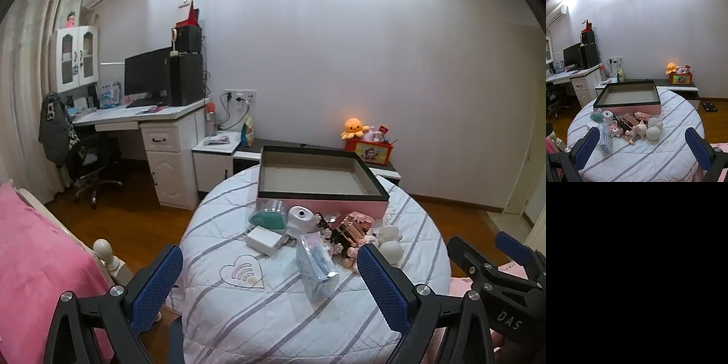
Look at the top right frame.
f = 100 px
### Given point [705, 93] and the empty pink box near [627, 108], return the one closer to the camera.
empty pink box near [627, 108]

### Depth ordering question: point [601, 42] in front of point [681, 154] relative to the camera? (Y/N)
N

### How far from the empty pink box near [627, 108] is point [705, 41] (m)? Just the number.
1.57

